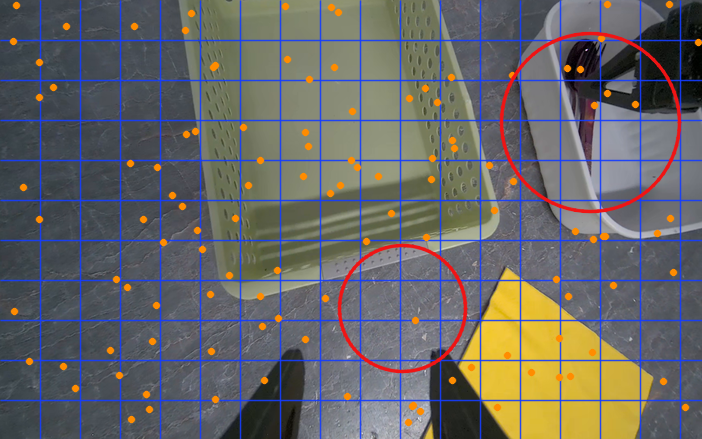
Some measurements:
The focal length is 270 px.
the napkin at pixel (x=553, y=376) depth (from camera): 275 mm
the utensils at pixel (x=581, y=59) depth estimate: 317 mm
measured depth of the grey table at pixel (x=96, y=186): 268 mm
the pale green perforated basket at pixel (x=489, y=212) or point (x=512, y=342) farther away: point (x=512, y=342)
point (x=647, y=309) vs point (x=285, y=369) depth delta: 216 mm
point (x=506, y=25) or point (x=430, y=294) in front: point (x=430, y=294)
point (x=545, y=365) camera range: 277 mm
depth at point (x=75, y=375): 245 mm
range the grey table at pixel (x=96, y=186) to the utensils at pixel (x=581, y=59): 548 mm
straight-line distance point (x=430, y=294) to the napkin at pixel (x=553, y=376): 150 mm
